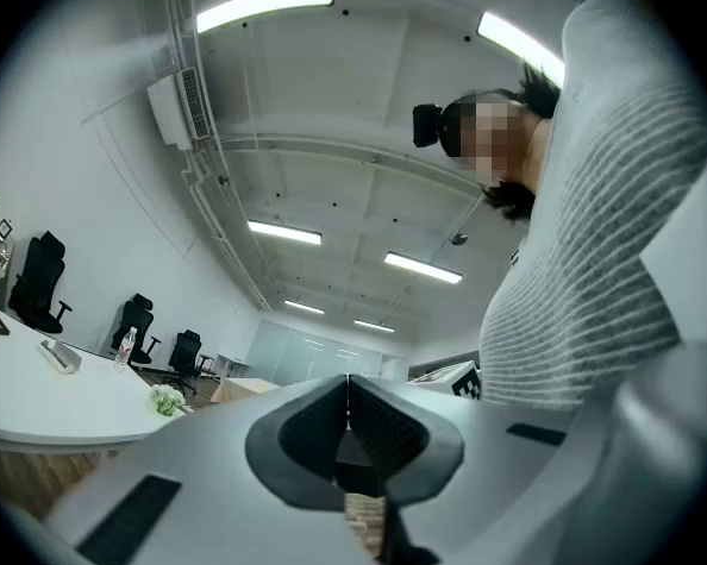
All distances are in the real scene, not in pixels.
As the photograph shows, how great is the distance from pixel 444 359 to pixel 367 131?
16.856 feet

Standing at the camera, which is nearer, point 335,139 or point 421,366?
point 335,139

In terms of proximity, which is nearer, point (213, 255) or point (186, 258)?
point (186, 258)

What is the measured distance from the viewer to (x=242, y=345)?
5.069 m

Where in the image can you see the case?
(61, 356)

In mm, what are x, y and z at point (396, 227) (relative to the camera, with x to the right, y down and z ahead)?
(773, -973, 3076)

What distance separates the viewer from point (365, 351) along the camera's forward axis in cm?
582.2

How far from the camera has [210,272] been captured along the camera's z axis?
3283mm

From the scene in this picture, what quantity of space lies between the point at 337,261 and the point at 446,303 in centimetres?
317.1

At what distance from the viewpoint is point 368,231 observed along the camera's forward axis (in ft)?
10.795

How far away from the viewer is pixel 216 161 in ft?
6.631

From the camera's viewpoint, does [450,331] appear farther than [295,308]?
No

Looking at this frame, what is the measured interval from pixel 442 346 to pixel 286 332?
497.1 centimetres

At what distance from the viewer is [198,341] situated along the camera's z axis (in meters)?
2.787

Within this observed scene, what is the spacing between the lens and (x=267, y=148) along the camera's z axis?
2043 mm

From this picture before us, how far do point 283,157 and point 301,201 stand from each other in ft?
2.767

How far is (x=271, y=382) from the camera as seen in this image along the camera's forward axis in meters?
4.839

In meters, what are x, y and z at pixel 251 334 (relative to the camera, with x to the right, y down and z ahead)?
(-3.491, 1.805, 5.493)
